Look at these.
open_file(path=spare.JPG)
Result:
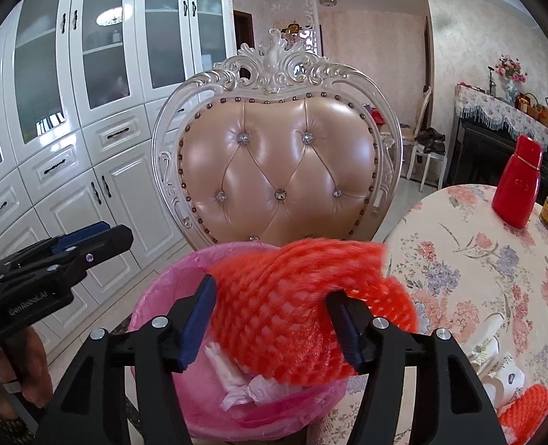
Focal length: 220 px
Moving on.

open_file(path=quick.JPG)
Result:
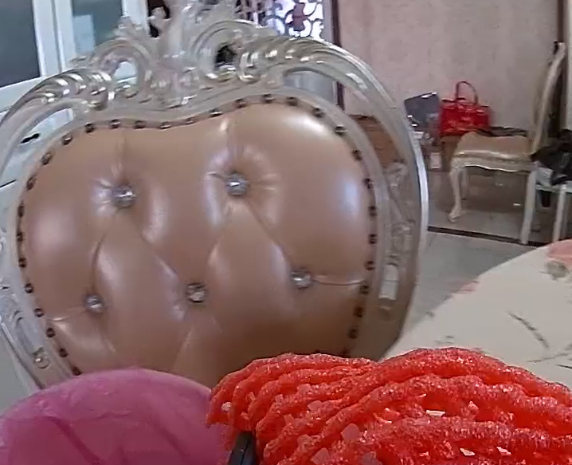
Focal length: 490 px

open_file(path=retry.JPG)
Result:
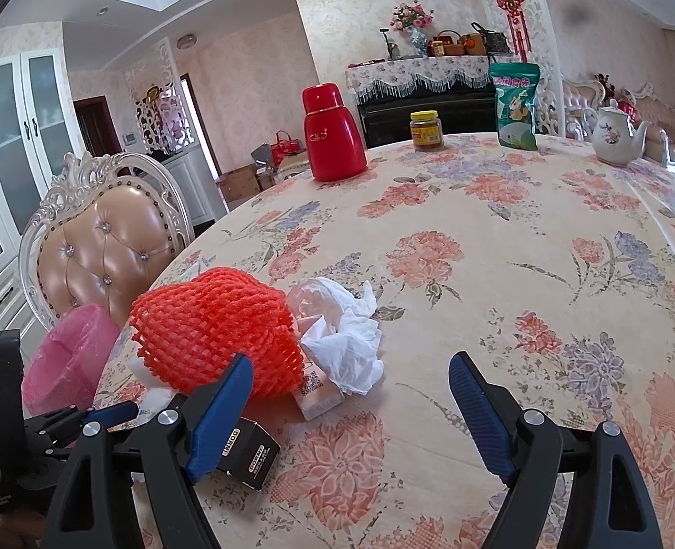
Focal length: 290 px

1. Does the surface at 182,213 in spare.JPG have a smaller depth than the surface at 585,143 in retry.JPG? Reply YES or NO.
YES
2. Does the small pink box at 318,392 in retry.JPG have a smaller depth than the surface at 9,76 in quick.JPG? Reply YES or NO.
YES
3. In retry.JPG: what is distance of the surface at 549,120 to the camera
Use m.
1.7
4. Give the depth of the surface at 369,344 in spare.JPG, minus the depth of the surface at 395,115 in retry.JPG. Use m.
-1.9
